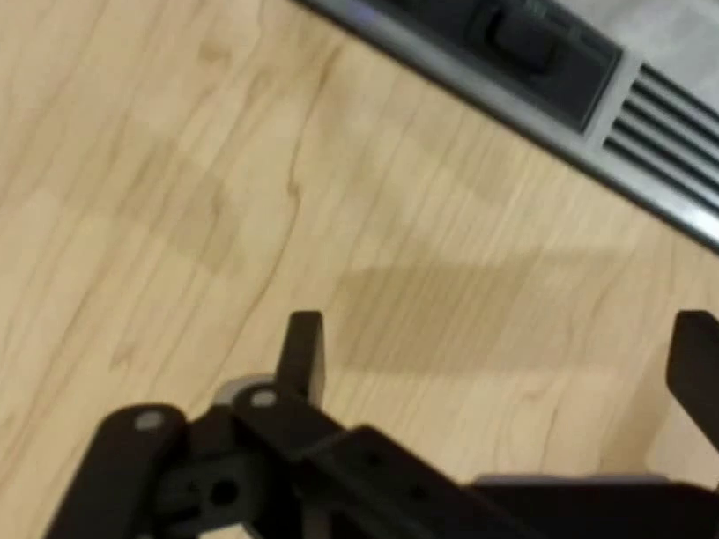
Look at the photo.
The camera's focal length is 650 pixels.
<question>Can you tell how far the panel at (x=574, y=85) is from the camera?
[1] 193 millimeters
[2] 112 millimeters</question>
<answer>[1]</answer>
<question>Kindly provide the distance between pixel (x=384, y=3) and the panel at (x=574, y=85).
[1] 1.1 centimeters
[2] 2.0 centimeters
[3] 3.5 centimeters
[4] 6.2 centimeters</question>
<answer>[4]</answer>
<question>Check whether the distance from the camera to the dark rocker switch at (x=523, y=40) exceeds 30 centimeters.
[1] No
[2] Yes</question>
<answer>[1]</answer>
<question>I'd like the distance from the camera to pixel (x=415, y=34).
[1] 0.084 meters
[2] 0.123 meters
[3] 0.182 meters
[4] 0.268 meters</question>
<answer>[3]</answer>
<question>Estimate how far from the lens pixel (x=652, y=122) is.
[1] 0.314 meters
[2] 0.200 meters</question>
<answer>[2]</answer>
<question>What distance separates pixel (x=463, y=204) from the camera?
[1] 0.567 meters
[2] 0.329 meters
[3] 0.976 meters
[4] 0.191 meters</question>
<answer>[4]</answer>
